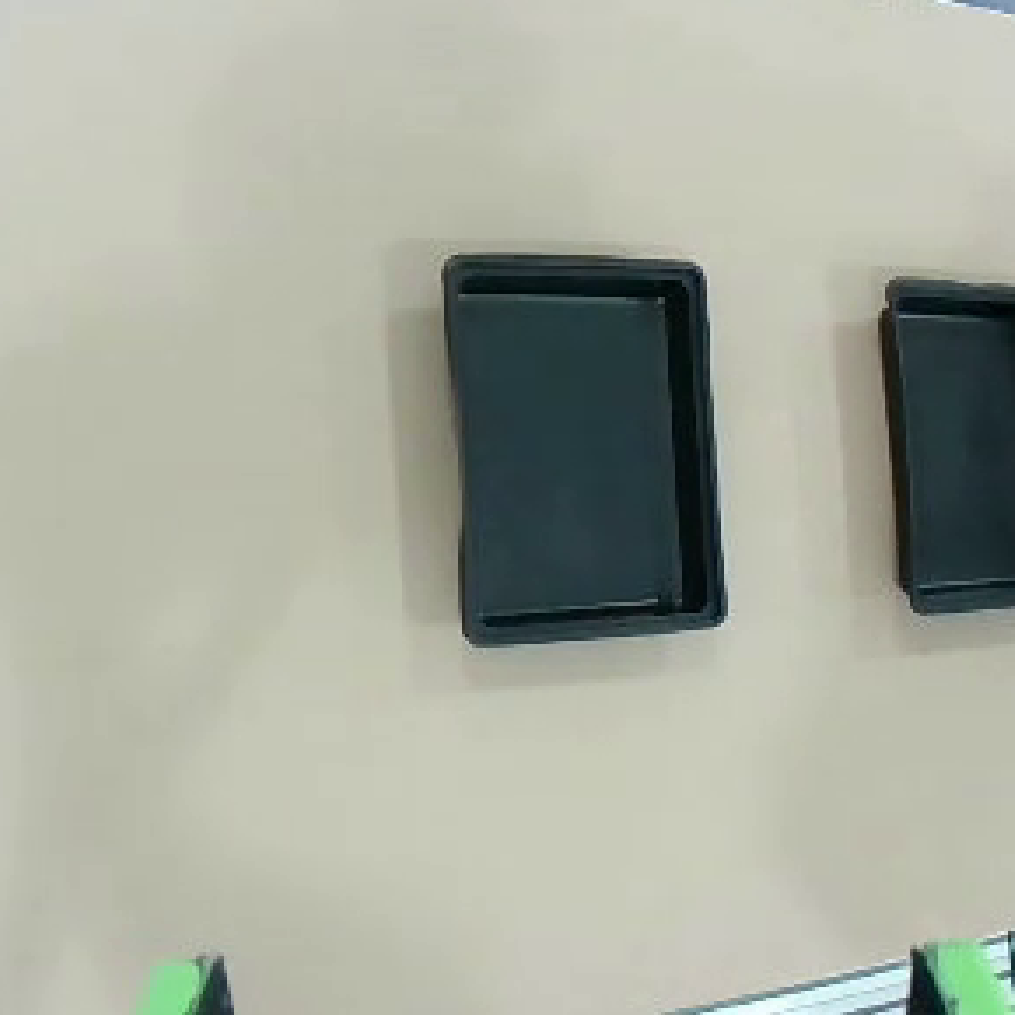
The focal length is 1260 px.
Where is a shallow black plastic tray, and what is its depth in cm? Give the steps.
Position in the image: (582, 355)
Edge pixels: (573, 261), (595, 634)
Size in pixels = sqrt((595 - 573)**2 + (634 - 261)**2) = 374 px
True size ~ 18.9 cm
Depth = focal length * true size / size in pixels = 1260 * 18.9 / 374 = 63.7 cm
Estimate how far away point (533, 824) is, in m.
0.64
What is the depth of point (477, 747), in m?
0.63
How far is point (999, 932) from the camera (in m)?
0.74
